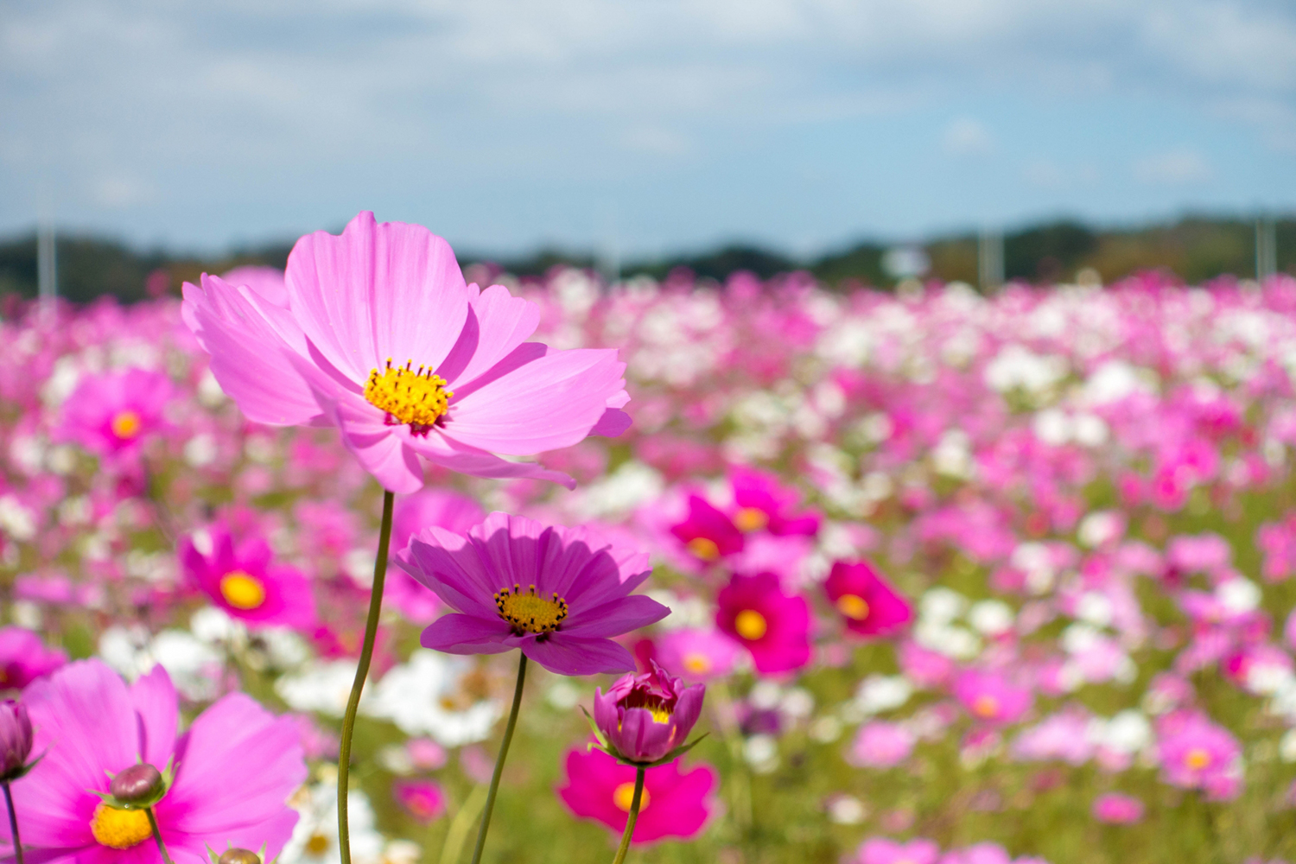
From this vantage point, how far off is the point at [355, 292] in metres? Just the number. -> 0.240
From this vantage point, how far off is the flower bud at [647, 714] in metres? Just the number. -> 0.211
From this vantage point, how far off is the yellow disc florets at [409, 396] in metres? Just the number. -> 0.226
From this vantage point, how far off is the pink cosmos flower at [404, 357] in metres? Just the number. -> 0.246
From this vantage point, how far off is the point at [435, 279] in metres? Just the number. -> 0.240
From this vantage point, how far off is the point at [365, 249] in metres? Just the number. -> 0.240
